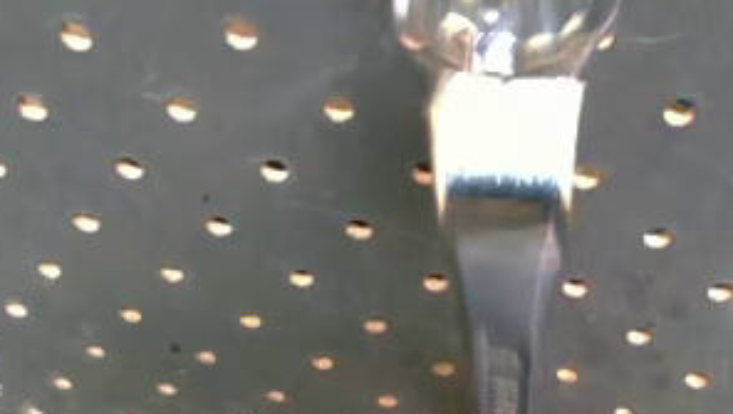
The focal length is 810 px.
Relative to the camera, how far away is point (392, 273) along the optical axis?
14.8cm

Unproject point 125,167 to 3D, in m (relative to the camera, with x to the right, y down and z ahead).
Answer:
(-0.041, -0.007, 0.141)

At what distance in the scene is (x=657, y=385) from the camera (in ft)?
0.52

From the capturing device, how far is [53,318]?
174mm

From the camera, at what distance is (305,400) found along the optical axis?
0.593 ft

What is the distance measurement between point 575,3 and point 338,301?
78mm

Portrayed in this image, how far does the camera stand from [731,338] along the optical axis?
0.15 meters

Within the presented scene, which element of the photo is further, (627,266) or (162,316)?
(162,316)

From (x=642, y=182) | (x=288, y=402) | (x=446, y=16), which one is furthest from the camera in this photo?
(x=288, y=402)

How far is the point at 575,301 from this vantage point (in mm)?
146

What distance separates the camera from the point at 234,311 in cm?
16.3

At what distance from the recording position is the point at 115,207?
148 millimetres

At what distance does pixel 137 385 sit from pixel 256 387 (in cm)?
2.9

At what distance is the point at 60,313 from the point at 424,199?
8.6 centimetres

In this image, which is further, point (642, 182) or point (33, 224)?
point (33, 224)

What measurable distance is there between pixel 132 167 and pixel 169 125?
0.01m

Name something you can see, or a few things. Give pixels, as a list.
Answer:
- wrench (501,266)

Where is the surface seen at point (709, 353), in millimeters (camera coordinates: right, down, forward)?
(66, 28, 149)
